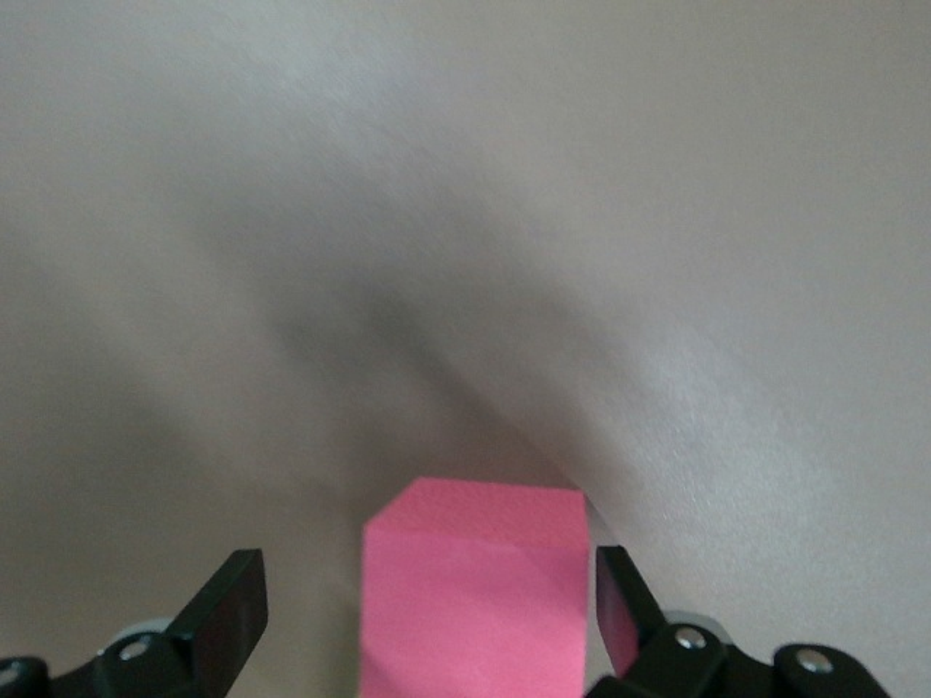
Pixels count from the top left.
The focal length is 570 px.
What's the spacing between the jaw tips and the cube at column 473, row 596? (Unit: m) Reply in plain English.

The distance separating the cube at column 473, row 596 from the fingertips is 0.023 m.

